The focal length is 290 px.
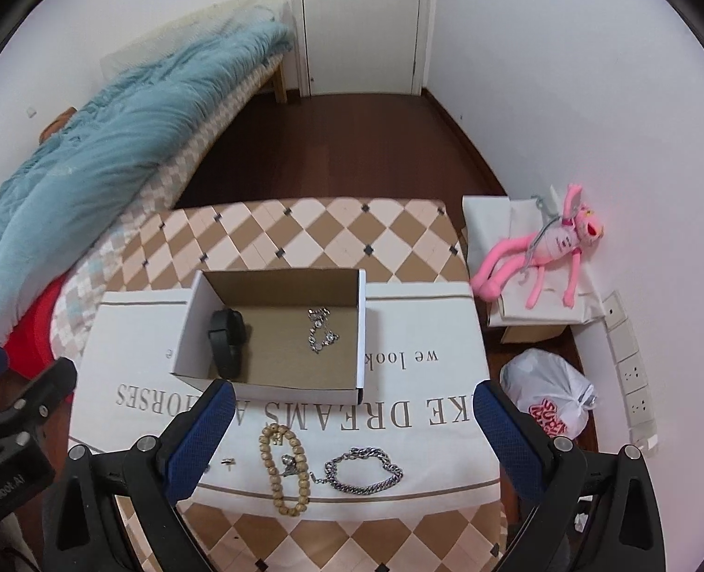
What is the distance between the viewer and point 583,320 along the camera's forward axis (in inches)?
23.64

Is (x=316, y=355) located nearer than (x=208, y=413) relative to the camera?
No

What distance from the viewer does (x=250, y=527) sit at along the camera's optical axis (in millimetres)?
199

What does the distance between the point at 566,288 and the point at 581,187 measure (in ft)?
0.99

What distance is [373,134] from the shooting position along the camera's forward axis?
1.47 metres

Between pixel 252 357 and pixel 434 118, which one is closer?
pixel 252 357

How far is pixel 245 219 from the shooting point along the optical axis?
430mm

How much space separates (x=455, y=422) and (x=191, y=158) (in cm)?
80.5

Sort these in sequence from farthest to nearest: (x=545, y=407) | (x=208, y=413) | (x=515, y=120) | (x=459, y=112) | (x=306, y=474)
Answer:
1. (x=459, y=112)
2. (x=515, y=120)
3. (x=545, y=407)
4. (x=306, y=474)
5. (x=208, y=413)

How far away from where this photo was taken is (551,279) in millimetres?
671

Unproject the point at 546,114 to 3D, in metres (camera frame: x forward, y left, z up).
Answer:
(0.669, -0.644, 0.586)

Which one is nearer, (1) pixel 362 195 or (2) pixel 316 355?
(2) pixel 316 355

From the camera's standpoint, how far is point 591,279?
0.59 m

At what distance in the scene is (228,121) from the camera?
0.84 metres

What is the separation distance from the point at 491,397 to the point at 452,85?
1892 millimetres

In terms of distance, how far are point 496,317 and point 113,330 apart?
762 millimetres

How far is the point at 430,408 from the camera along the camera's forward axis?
0.897 ft

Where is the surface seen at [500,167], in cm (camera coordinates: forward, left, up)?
(107.1, -64.8, 52.7)

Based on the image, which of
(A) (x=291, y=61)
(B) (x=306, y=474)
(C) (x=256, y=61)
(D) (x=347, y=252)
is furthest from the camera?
(A) (x=291, y=61)

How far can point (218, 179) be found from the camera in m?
1.25

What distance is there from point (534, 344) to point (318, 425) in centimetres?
75.8

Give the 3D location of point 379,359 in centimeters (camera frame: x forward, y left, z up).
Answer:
(30.5, -3.0, -8.0)

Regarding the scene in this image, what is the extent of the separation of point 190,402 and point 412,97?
7.796ft
